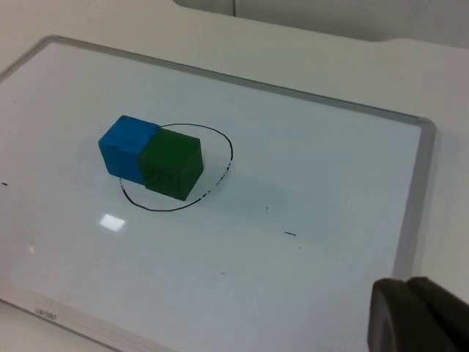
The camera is 362 mm above the work surface.
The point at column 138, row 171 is 23 mm above the work surface.
